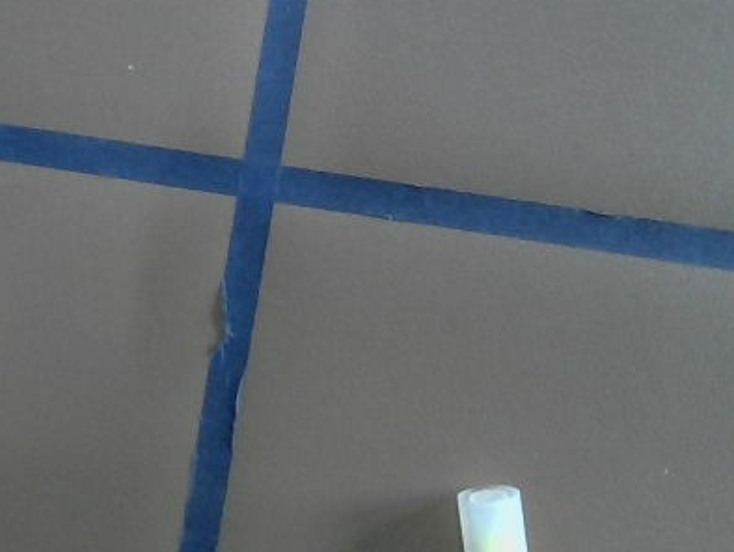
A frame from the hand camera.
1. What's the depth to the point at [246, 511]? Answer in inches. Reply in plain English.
The estimated depth of the point at [246, 511] from the camera is 9 inches.
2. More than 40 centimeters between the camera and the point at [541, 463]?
No
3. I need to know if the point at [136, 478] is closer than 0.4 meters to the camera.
Yes
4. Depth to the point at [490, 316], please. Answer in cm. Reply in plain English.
The point at [490, 316] is at a depth of 23 centimeters.
